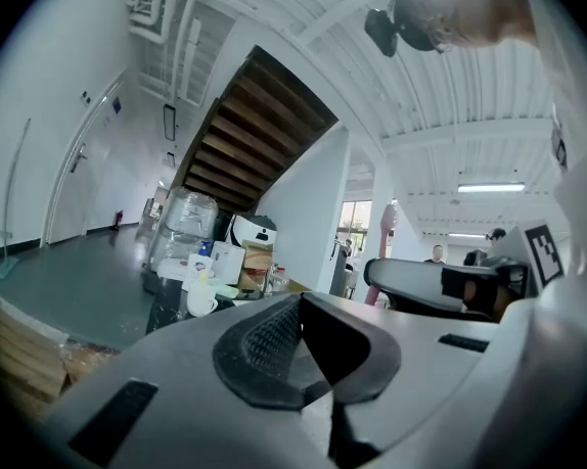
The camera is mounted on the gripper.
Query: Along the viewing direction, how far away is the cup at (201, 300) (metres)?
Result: approximately 0.373 metres
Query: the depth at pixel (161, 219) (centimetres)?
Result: approximately 124.7 centimetres
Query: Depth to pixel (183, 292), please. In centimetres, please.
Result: approximately 48.3 centimetres
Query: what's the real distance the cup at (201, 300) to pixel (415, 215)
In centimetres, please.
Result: approximately 529.6 centimetres
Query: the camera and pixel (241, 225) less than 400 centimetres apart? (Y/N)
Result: Y
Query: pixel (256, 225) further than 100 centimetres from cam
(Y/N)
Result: Y
